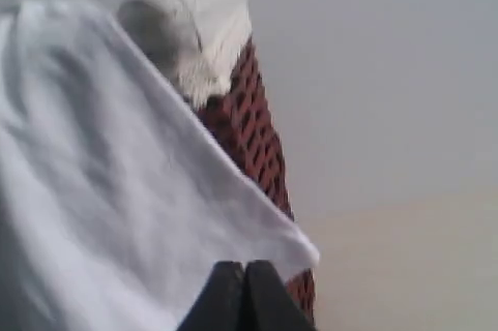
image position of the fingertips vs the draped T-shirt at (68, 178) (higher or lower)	Lower
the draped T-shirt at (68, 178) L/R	Left
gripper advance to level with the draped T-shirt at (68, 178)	10.4 centimeters
